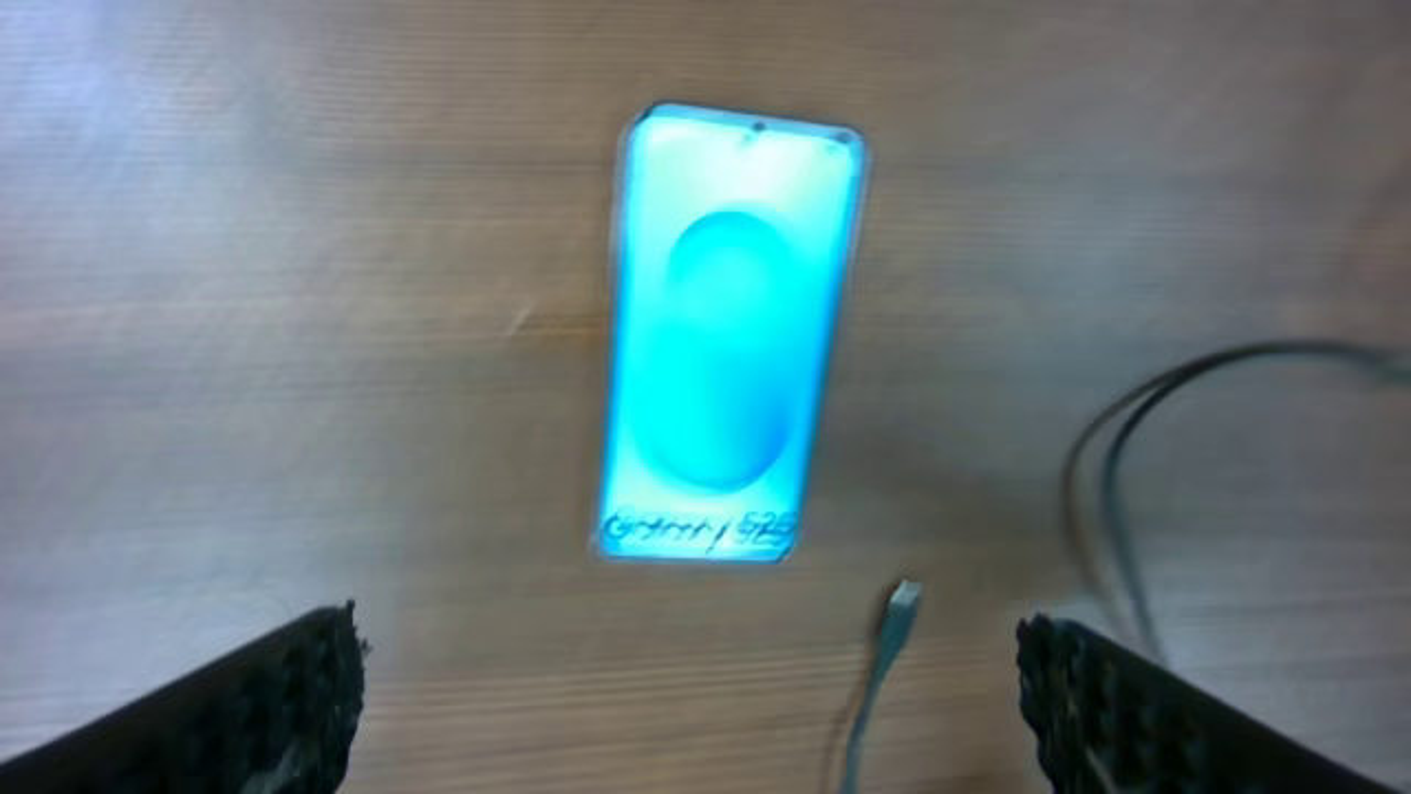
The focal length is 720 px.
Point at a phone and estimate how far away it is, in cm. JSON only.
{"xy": [737, 179], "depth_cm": 21.4}
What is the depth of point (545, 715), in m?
0.271
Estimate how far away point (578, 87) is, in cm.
20.7
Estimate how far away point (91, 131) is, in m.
0.192
